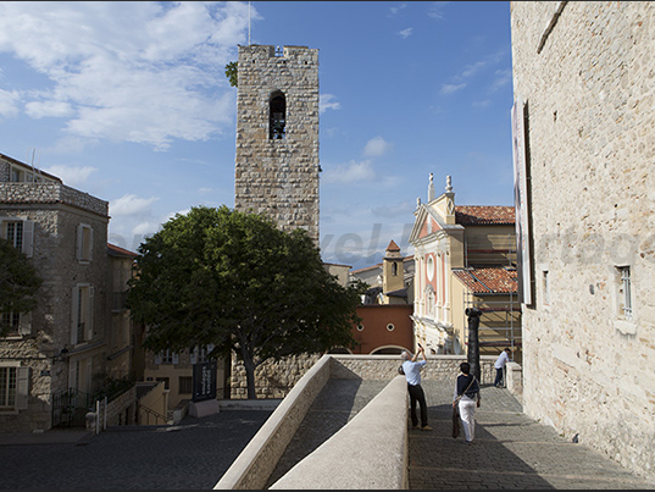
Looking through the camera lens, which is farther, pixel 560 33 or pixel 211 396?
pixel 211 396

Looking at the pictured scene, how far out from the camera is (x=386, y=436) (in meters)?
4.61

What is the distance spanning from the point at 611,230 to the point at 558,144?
3.05 meters

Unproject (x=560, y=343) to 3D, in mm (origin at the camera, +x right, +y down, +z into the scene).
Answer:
(4826, 2021, 10038)

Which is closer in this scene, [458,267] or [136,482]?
[136,482]

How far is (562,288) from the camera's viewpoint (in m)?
9.92

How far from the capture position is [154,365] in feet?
89.6

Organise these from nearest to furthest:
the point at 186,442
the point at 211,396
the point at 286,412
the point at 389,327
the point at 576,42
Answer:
the point at 286,412 < the point at 576,42 < the point at 186,442 < the point at 211,396 < the point at 389,327

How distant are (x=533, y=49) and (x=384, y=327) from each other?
20.4 m

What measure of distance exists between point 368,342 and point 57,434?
16818 mm

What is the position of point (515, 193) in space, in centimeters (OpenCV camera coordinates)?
(504, -141, 1300)

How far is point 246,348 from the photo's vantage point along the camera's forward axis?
62.3ft

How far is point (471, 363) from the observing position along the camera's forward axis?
13624 mm

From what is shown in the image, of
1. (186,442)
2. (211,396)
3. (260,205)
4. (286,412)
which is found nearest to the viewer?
(286,412)

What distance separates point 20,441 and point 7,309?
4.23m

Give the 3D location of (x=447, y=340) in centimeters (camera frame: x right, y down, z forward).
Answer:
(597, 469, 2424)

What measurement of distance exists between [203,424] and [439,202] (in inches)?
687

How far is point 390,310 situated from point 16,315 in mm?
19513

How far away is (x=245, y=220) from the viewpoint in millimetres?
19268

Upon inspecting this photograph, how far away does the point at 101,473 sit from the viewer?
459 inches

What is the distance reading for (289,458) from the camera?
649 cm

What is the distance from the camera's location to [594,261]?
324 inches
